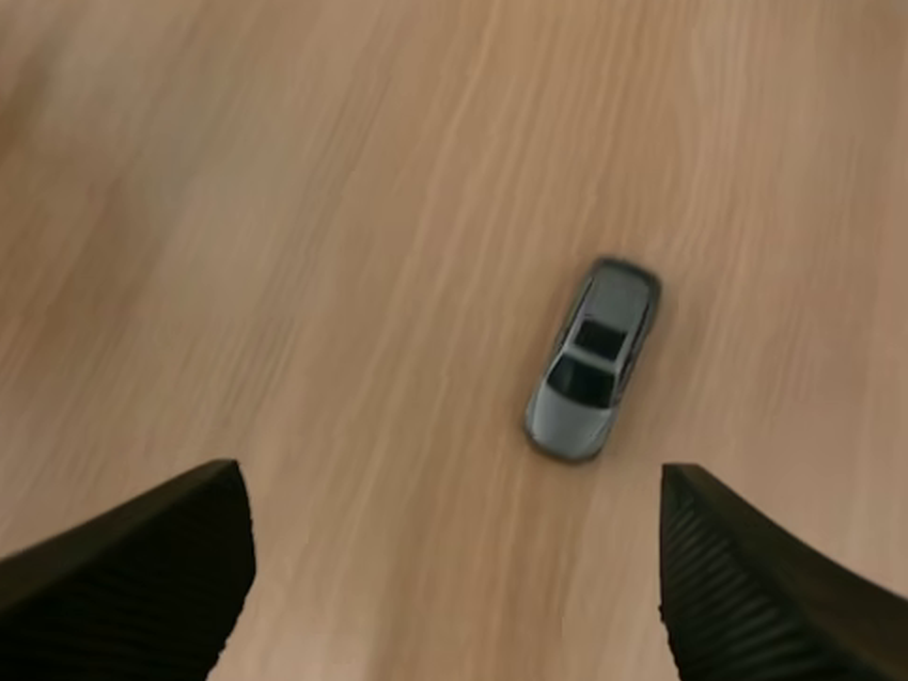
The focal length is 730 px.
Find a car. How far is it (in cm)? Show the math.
Location: (600, 337)
Edge pixels: (553, 456), (630, 264)
Span in the image = √((630 - 553)² + (456 - 264)²) = 207 px
True span ≈ 6.5 cm
Distance = focal length × true span / span in the image = 730 × 6.5 / 207 = 22.9 cm
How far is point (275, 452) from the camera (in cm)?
22.4
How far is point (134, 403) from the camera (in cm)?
22.5
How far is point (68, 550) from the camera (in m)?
0.08
